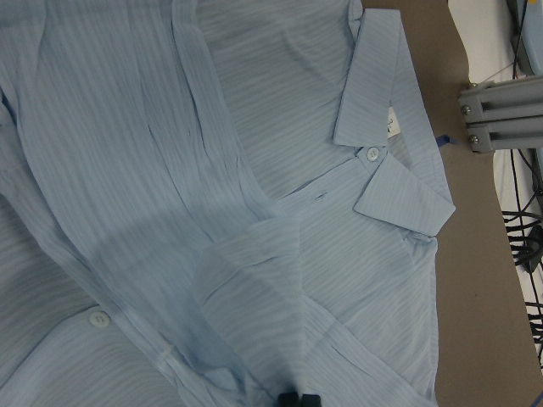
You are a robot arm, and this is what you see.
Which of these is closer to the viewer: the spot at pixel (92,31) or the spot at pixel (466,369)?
The spot at pixel (92,31)

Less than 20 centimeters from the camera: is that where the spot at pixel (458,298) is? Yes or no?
No

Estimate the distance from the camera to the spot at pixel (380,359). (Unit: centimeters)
Roughly 37.5 centimeters

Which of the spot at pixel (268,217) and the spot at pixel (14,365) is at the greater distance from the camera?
The spot at pixel (268,217)

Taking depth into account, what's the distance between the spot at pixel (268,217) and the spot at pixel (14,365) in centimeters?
Roughly 18.5 centimeters

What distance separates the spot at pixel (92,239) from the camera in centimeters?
Roughly 23.6 centimeters

